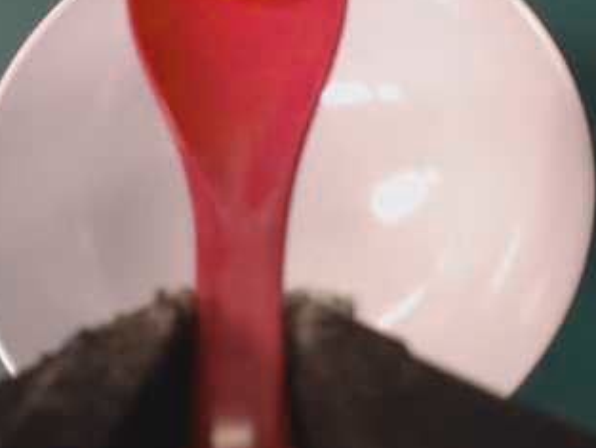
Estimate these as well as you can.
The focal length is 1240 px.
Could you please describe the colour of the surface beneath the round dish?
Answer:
Dark green
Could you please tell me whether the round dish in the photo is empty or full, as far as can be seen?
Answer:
It looks empty
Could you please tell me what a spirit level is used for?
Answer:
A spirit level is used to check whether a surface is perfectly horizontal or vertical.
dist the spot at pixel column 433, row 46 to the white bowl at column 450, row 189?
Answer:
3.9 cm
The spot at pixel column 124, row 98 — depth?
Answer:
35.3 cm
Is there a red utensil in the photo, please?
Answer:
Yes, there is
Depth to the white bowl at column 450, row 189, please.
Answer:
34.6 cm
